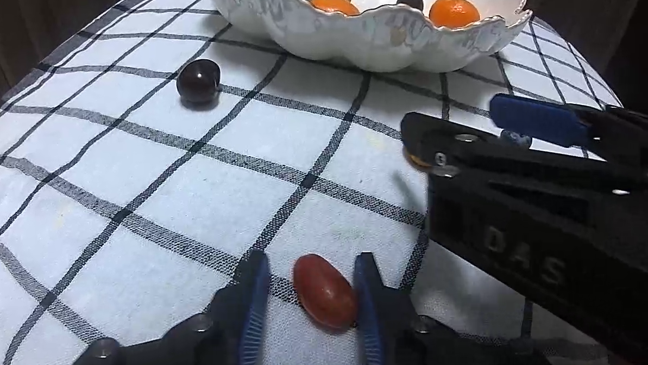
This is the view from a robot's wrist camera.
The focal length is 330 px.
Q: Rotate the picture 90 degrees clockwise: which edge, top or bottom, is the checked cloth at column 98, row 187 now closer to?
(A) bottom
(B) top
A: B
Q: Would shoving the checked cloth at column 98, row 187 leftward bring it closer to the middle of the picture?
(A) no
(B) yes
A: A
